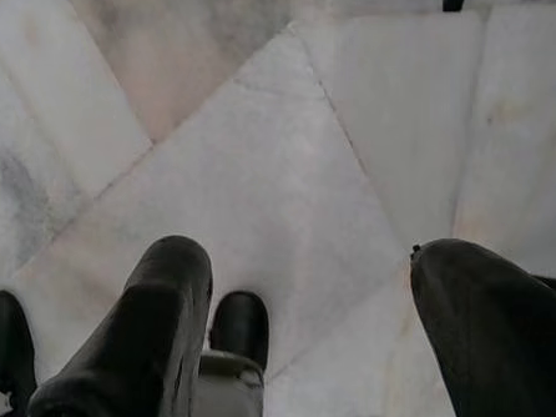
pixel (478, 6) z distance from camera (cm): 65.4
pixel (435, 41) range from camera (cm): 65.2
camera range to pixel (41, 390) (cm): 6.6
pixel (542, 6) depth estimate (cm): 65.5
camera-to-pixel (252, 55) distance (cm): 64.9
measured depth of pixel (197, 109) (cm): 64.8
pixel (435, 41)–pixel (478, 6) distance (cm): 6.7
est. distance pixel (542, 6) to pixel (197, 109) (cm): 44.4
